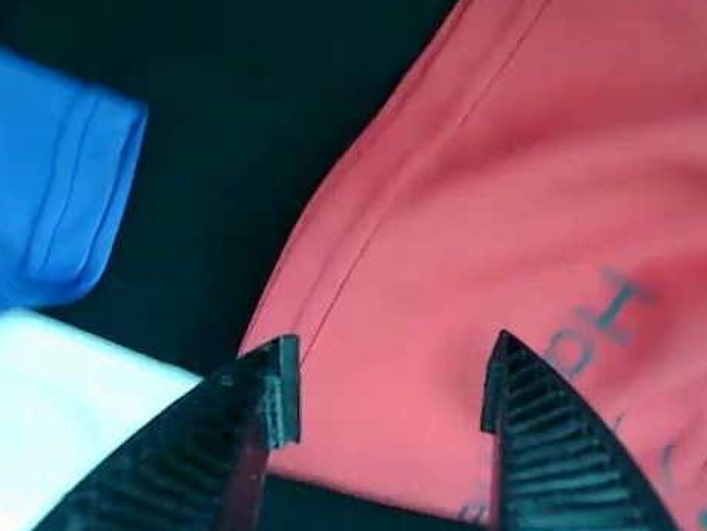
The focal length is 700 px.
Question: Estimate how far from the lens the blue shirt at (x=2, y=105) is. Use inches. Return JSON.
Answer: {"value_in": 7.9}

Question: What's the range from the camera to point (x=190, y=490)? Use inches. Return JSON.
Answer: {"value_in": 3.7}

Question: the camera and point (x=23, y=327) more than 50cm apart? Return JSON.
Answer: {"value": false}

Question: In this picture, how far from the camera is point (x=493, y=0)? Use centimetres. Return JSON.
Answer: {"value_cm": 19.7}

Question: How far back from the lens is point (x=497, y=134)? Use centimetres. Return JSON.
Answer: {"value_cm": 20.4}

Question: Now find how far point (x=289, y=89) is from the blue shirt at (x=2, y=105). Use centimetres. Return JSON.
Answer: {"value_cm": 8.2}

